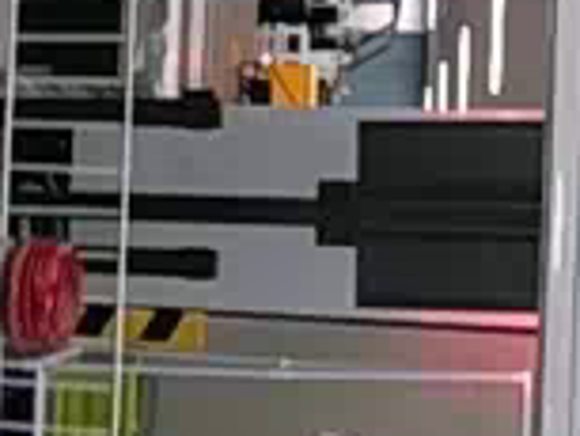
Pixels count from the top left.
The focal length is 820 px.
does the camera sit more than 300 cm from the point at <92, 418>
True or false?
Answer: false
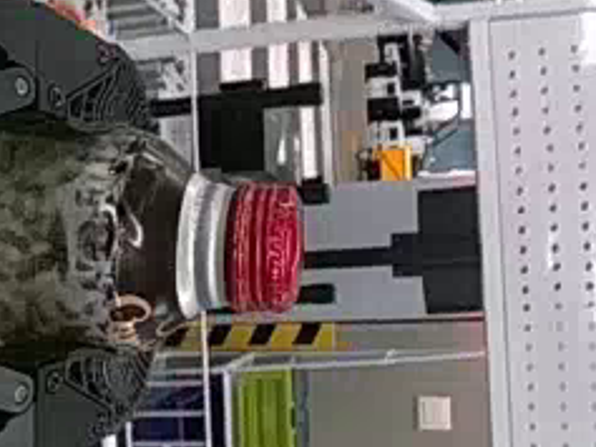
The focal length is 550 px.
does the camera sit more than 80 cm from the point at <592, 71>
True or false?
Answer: false
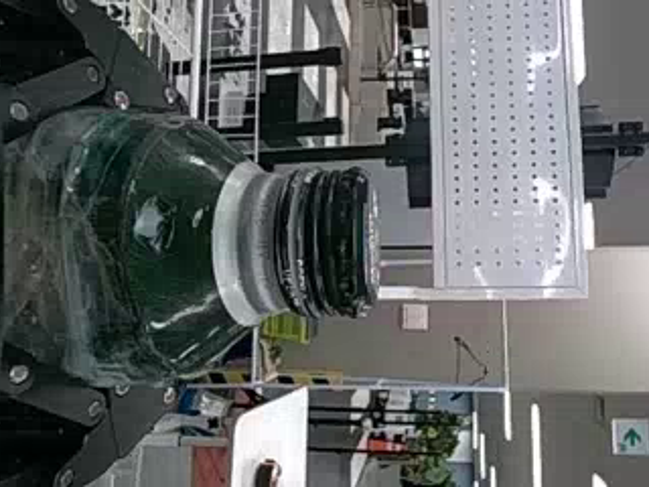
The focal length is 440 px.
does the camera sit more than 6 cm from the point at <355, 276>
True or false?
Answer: true
